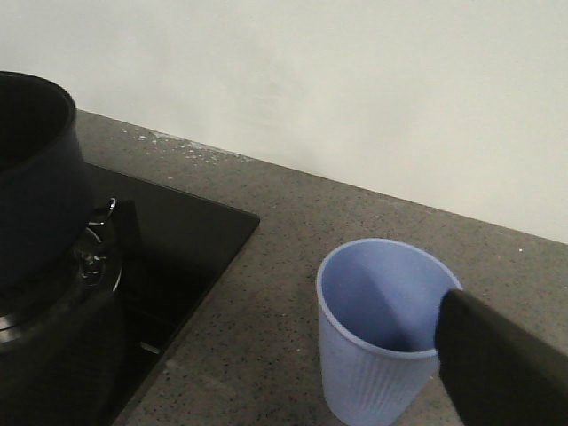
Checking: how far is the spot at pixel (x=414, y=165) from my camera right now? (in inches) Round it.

About 18 inches

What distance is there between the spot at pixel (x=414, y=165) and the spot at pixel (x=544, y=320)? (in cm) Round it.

About 18 centimetres

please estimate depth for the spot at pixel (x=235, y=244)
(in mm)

About 408 millimetres

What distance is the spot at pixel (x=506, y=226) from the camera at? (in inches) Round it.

About 18 inches

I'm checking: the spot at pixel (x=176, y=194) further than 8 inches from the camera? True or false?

True

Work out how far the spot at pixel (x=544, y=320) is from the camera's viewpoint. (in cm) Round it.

About 37 centimetres

